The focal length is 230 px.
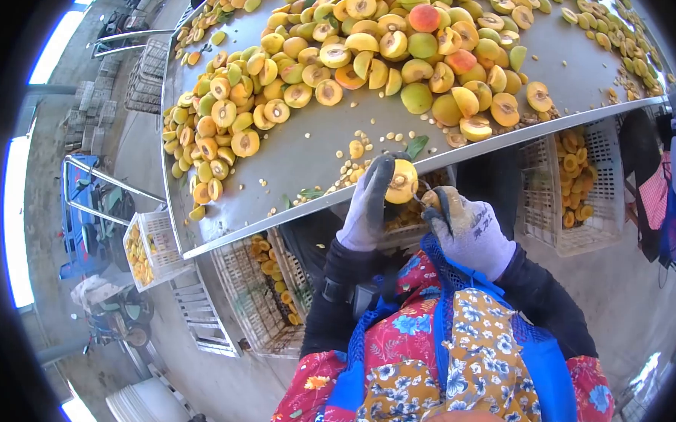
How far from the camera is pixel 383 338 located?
25.4 cm

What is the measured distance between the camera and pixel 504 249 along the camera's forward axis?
0.246 meters

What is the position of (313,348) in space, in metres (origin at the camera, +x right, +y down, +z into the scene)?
(-0.042, 0.213, 0.314)

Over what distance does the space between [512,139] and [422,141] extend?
17.5cm

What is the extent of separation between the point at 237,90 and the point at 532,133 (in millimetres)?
623

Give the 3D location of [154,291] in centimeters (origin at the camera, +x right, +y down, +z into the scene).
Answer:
(-209.8, 88.2, 186.6)

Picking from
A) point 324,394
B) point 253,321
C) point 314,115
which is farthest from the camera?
point 253,321

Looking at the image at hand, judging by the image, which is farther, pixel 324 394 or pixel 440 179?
pixel 440 179

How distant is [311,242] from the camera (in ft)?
1.772

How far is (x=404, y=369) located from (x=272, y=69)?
565 mm

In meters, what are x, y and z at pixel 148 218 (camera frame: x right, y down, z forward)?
(-0.961, 0.033, 0.872)

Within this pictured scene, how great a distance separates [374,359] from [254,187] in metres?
0.471

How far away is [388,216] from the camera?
0.860 metres

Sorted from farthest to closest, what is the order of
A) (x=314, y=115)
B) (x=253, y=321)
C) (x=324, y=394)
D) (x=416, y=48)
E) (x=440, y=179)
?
(x=253, y=321)
(x=440, y=179)
(x=314, y=115)
(x=416, y=48)
(x=324, y=394)

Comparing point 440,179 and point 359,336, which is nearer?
point 359,336

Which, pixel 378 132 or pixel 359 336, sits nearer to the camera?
pixel 359 336

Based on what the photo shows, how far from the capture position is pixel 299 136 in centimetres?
49.8

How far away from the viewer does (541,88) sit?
0.280m

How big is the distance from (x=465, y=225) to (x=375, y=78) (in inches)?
12.58

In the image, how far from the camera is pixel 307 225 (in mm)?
540

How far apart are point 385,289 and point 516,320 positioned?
0.866ft

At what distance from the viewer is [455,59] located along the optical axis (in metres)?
0.318

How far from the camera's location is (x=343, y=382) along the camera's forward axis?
222 millimetres
